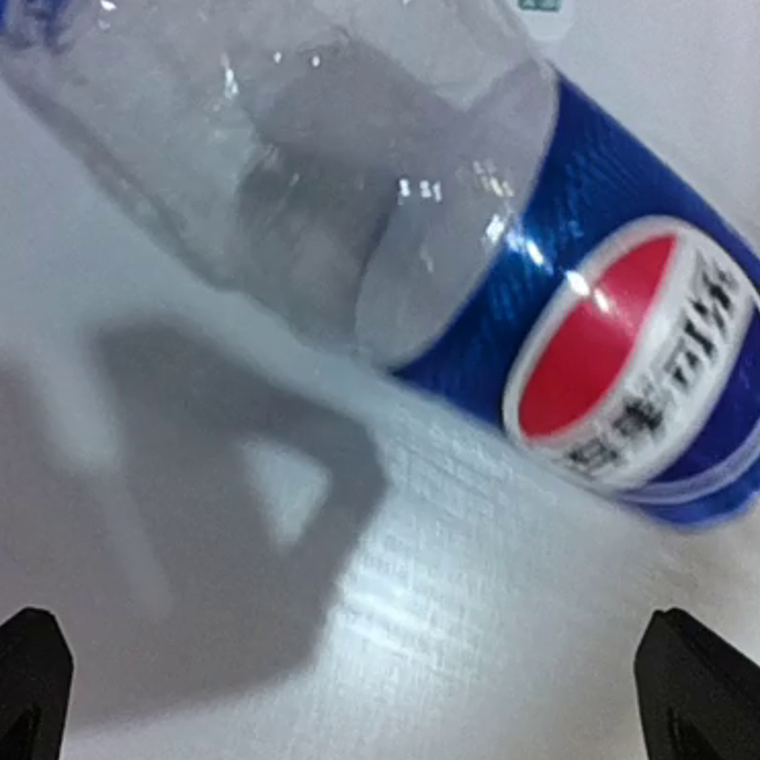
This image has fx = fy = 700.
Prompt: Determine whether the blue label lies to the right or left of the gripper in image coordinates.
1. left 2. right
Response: 2

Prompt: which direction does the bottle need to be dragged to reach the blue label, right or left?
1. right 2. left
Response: 1

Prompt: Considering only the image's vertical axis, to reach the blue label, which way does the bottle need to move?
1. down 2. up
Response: 1

